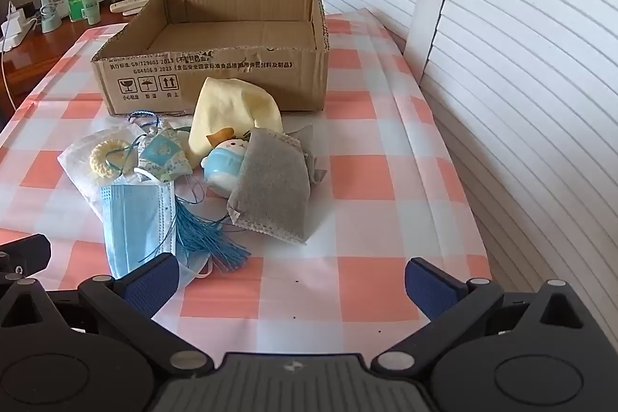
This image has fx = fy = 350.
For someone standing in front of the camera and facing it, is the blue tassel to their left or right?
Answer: Right.
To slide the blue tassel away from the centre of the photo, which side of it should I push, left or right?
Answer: Right.
